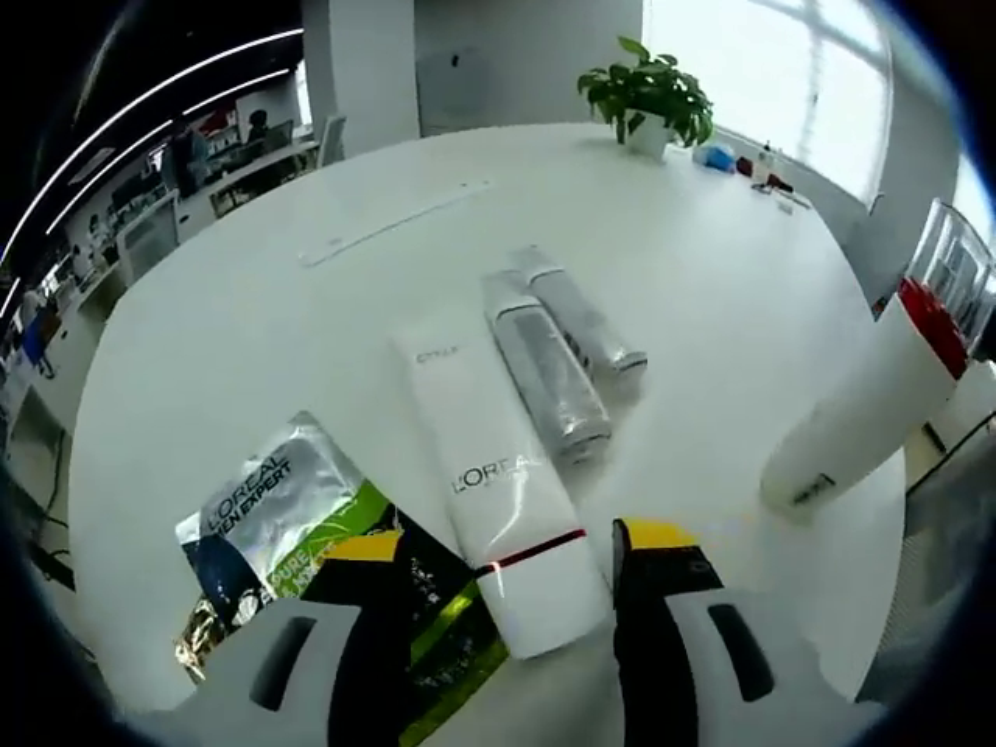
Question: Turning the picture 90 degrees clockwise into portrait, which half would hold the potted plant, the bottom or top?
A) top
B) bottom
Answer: B

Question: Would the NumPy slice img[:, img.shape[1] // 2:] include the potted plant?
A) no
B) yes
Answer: B

